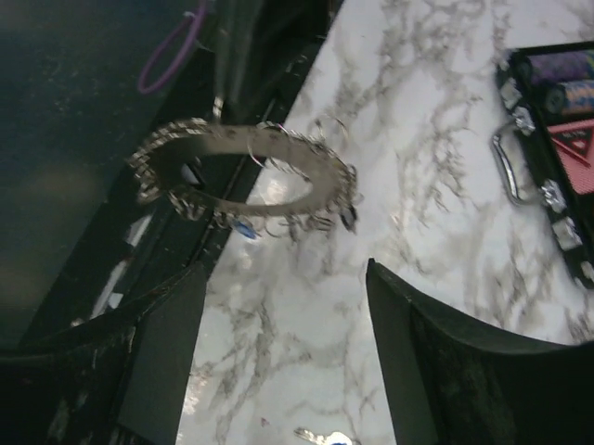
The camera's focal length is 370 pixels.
Q: please estimate depth for the spot at pixel (x=550, y=174)
Use centimetres.
A: 38.7
Q: Along the viewing direction, how far away is the spot at pixel (x=555, y=191)? Use centimetres.
A: 37.8
Q: Could you estimate how far the spot at pixel (x=431, y=152) is from the camera? Use centimetres.
A: 43.7
Q: Looking at this photo, is the spot at pixel (x=577, y=270) or the spot at pixel (x=517, y=184) farther from where the picture was taken?
A: spot at pixel (x=517, y=184)
Q: Say the depth of the spot at pixel (x=91, y=218). Use centimetres.
A: 40.9
Q: So how far away from us is the spot at pixel (x=0, y=264) in this picture? Use centimetres.
A: 39.1
